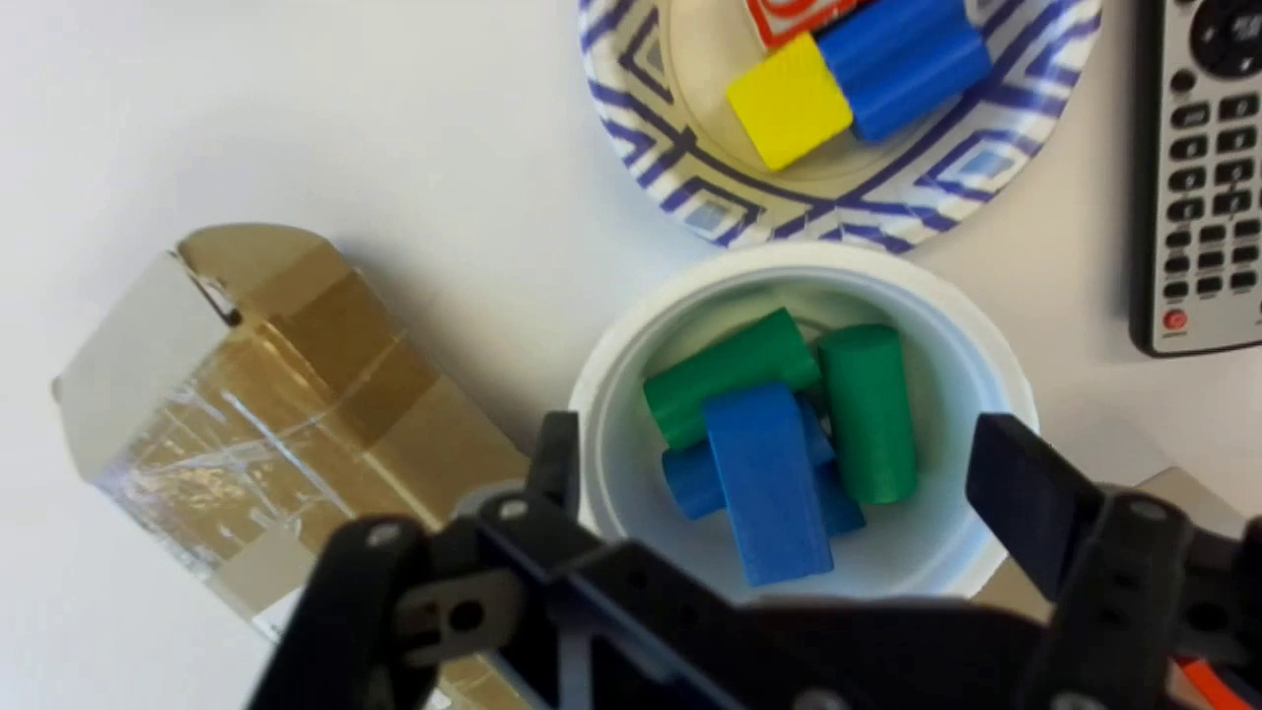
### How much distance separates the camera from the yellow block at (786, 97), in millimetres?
235 mm

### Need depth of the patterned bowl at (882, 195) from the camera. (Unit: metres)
0.256 m

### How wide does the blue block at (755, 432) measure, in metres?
0.032 m

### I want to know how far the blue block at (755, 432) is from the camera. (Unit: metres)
0.251 m

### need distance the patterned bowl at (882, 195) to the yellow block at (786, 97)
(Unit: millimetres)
52 mm

